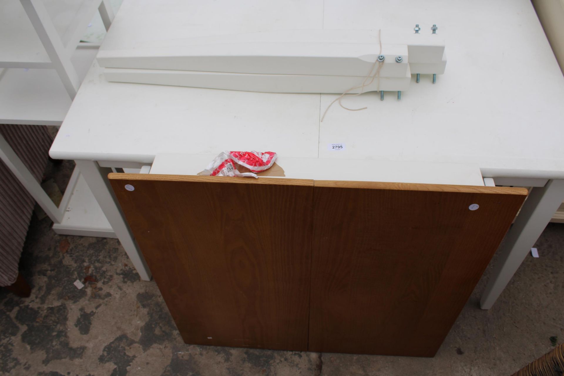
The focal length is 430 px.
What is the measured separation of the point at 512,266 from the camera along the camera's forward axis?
142 cm

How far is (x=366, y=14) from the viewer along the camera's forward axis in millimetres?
1512

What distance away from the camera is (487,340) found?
60.6 inches

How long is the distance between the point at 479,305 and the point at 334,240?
89 centimetres

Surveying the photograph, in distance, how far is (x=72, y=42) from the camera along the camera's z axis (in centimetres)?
130

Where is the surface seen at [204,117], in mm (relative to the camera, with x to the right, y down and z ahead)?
(-223, -205, 1248)

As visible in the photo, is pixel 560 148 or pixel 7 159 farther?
pixel 7 159

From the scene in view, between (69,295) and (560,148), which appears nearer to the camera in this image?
(560,148)

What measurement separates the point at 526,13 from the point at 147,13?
133cm

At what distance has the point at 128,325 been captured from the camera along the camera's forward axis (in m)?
1.60

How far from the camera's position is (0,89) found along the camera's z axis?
4.61 feet

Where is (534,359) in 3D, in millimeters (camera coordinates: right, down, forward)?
(874, 594, 1498)

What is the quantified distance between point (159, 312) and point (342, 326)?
0.70 meters

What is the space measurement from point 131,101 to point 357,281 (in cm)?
84

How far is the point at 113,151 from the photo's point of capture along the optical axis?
1.16 m

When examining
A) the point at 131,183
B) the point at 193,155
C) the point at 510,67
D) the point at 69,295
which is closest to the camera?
the point at 131,183

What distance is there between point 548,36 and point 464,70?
37 centimetres

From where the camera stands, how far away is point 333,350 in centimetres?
151

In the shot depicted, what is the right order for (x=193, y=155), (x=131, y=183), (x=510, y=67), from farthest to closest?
1. (x=510, y=67)
2. (x=193, y=155)
3. (x=131, y=183)

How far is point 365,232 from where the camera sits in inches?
40.1

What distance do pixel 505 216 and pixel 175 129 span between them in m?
0.86

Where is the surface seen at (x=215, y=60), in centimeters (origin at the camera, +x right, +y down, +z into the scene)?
(-19, -37, 125)

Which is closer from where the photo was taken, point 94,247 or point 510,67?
point 510,67
